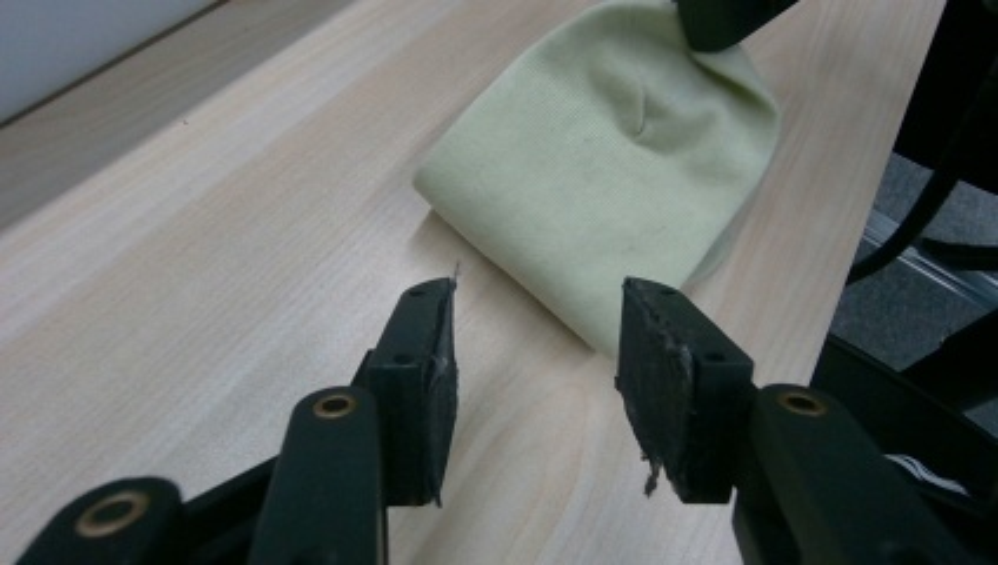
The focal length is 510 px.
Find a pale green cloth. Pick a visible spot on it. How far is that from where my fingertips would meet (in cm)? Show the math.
Where the fingertips would meet: at (542, 316), depth ~ 11.4 cm
Pale green cloth: at (591, 173), depth ~ 16.6 cm
Ahead = object depth - fingertip depth = 16.6 - 11.4 = 5.2 cm
Right of the fingertips ~ 2.0 cm
Down from the fingertips ~ -4.3 cm
Straight-line distance = sqrt(ahead**2 + right**2 + down**2) = sqrt(5.2**2 + 2.0**2 + (-4.3)**2) = 7.0 cm
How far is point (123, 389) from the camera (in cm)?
12.9
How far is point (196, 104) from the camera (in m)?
0.172
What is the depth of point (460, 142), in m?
0.156
